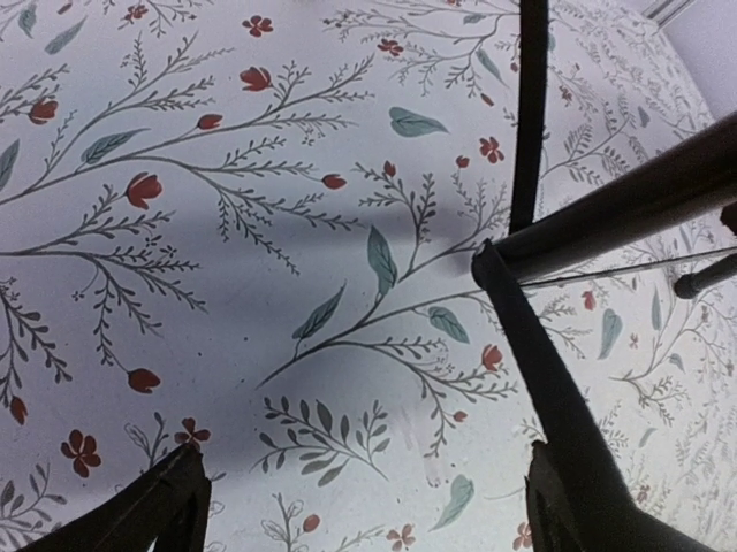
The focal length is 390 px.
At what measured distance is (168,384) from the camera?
0.412 ft

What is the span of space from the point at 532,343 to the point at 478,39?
226 mm

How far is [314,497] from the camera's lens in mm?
131

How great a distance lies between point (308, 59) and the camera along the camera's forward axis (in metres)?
0.178

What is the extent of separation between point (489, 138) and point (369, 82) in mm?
72

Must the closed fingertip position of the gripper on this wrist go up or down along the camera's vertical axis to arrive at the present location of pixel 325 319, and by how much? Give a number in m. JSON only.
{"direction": "up", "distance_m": 0.033}

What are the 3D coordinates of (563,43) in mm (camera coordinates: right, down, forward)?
(167, -192, 264)

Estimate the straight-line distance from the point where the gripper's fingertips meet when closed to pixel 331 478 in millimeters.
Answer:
51

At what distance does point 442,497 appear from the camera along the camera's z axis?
0.475 ft

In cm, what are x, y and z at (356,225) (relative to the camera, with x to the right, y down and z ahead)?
(-0.4, -1.9, 16.3)

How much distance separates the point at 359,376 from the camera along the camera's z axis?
0.148 metres

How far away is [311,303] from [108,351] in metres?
0.080

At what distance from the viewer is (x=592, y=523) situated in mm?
46

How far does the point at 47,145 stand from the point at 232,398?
137 millimetres

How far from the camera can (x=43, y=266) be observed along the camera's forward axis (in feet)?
0.389

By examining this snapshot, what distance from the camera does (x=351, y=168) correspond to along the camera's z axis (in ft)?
0.554

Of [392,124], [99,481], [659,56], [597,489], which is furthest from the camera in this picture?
[659,56]

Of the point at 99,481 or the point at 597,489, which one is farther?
the point at 99,481

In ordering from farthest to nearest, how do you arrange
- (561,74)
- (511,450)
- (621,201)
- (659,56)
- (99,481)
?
1. (659,56)
2. (561,74)
3. (511,450)
4. (99,481)
5. (621,201)

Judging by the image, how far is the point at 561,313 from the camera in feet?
0.613

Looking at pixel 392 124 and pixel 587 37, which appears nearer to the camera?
pixel 392 124

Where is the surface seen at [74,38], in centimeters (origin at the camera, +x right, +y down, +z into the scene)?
(-15.3, -12.2, 14.1)

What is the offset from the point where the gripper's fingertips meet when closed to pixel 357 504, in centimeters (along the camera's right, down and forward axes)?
(-0.3, 3.9, 4.1)

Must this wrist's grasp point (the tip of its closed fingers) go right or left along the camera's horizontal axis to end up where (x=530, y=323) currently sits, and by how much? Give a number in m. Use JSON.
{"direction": "right", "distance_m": 0.039}

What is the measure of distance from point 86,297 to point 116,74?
0.351 ft

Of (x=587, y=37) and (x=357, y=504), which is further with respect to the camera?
(x=587, y=37)

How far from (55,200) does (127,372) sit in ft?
0.254
